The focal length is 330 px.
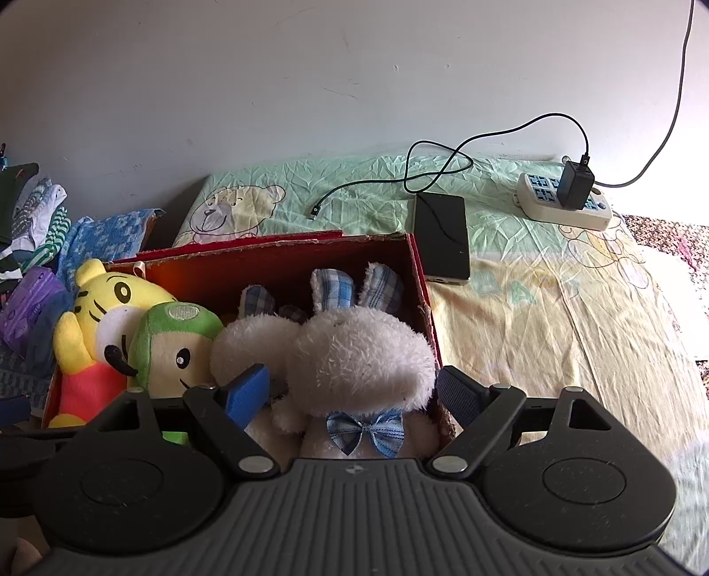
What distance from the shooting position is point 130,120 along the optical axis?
459 mm

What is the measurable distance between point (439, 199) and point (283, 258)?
0.990ft

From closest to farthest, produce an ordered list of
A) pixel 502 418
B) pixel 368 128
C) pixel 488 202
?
pixel 502 418 → pixel 488 202 → pixel 368 128

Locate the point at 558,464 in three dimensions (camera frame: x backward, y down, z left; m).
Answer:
(-0.050, 0.035, -0.040)

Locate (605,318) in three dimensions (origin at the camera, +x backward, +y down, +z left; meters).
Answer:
(-0.341, 0.039, -0.325)

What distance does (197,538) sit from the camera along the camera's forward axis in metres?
0.035

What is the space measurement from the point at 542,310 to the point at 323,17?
51.3cm

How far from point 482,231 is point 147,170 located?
0.642 meters

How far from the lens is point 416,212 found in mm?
456

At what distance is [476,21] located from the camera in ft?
1.202

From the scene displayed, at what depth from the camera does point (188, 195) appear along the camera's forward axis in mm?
614

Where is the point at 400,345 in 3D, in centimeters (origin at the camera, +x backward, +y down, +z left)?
(-16.4, 2.8, -2.2)

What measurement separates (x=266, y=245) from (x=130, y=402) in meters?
0.187

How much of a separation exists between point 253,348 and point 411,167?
458mm

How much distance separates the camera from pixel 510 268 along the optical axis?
39.5 centimetres

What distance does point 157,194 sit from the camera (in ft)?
1.976

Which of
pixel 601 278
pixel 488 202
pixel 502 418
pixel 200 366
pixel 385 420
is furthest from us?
pixel 488 202

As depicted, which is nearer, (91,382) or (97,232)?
(91,382)

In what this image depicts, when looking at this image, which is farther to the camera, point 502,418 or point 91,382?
point 91,382

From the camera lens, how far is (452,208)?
0.461 m

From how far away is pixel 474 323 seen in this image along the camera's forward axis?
349 millimetres

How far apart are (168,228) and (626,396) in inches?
34.02

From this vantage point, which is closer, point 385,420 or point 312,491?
point 312,491
